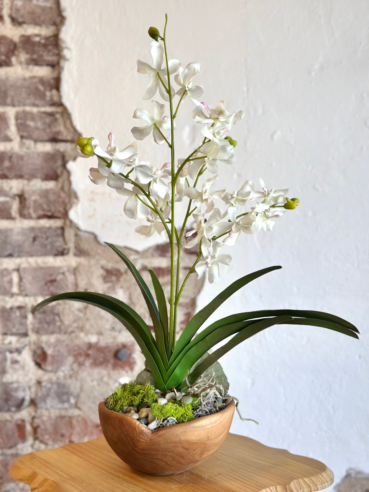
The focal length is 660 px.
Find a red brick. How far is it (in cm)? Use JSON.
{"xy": [81, 356], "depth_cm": 148.8}
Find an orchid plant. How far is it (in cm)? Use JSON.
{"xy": [202, 234], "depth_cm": 104.9}
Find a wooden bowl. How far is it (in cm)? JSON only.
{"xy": [165, 441], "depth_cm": 96.8}
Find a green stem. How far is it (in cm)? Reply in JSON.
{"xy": [174, 195], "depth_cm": 105.6}
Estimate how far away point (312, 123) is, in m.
1.436
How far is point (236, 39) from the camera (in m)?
1.437
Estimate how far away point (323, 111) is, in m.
1.431
